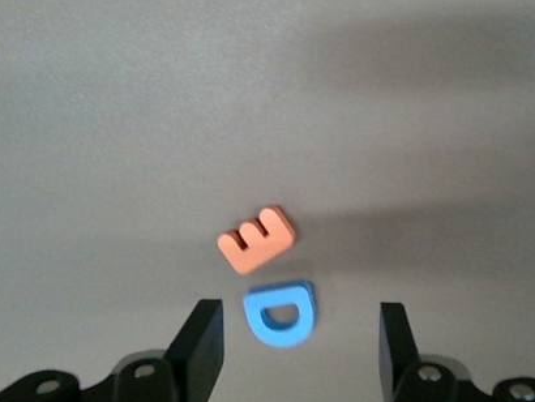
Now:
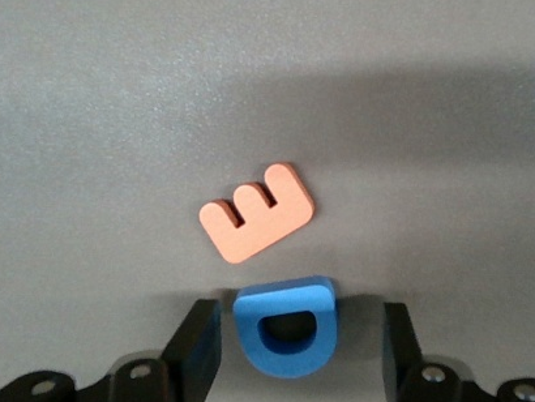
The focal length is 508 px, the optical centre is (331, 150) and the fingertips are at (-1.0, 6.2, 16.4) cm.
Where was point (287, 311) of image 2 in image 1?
[280, 304]
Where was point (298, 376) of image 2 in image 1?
[288, 345]
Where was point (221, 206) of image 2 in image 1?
[231, 236]
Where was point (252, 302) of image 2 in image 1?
[256, 297]
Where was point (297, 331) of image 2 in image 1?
[287, 317]
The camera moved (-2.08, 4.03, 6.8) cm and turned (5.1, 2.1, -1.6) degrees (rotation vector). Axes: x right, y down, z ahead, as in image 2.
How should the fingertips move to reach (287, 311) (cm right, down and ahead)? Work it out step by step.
Match in image 1: (280, 304)
Lens distortion: small
With the camera's turn undone = (280, 304) rotated by (-5.1, -2.1, 1.6) degrees = (254, 354)
Parallax in y = 354 - 311 = 43 px
Pixels from centre = 354 - 150 = 204 px
Depth = (focal length * move down - pixels from centre * move ahead) / parallax = (508 * 4.03 - 204 * 6.8) / 43 = (2047.24 - 1387.2) / 43 = 660.04 / 43 = 15.3 cm
Right of the camera = (x - centre x) * depth / focal length = (287 - 331) * 15.3 / 508 = -1.3 cm
Down from the camera = (y - centre y) * depth / focal length = (311 - 150) * 15.3 / 508 = 4.8 cm
From the fingertips = (right, down, depth) - fingertips = (-1.3, 4.8, 15.3) - (-1.0, 6.2, 16.4) = (-0.3, -1.4, -1.1) cm
Between the fingers? maybe
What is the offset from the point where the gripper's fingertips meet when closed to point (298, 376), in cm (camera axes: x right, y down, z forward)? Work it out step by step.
Match in image 1: (288, 345)
Lens distortion: small
With the camera's turn undone = (288, 345) rotated by (-5.1, -2.1, 1.6) degrees = (261, 398)
Parallax in x = 261 - 298 = -37 px
Pixels from centre = 261 - 331 = -70 px
Depth = (focal length * move right - pixels from centre * move ahead) / parallax = (508 * (-2.08) - (-70) * 6.8) / (-37) = (-1056.64 - (-476)) / (-37) = -580.64 / (-37) = 15.7 cm
Right of the camera = (x - centre x) * depth / focal length = (298 - 331) * 15.7 / 508 = -1.0 cm
Down from the camera = (y - centre y) * depth / focal length = (376 - 150) * 15.7 / 508 = 7.0 cm
From the fingertips = (right, down, depth) - fingertips = (-1.0, 7.0, 15.7) - (-1.0, 6.2, 16.4) = (0.0, 0.8, -0.7) cm
Between the fingers? yes
